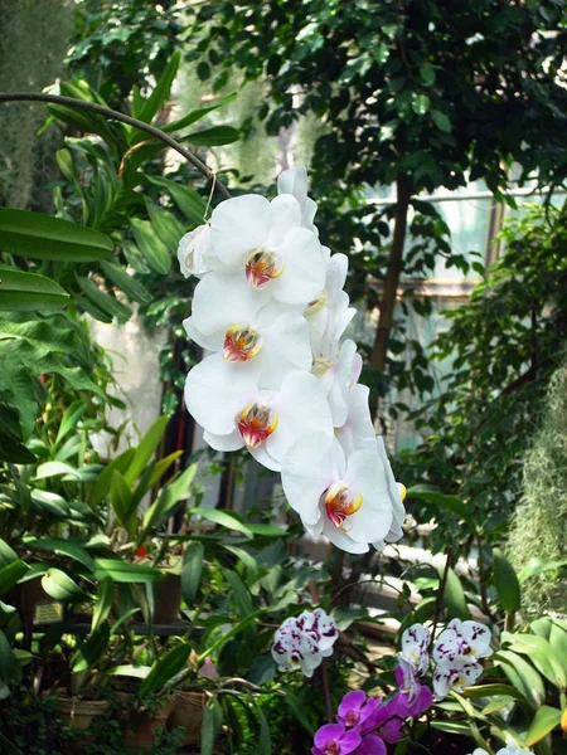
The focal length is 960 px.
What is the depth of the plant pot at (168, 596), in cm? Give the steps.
Opposite edges: (168, 573), (167, 625)
Real span ≈ 12.4 cm
Apparent span = √((168 - 167)² + (625 - 573)²) = 52 px
Depth = focal length × real span / apparent span = 960 × 12.4 / 52 = 228.9 cm
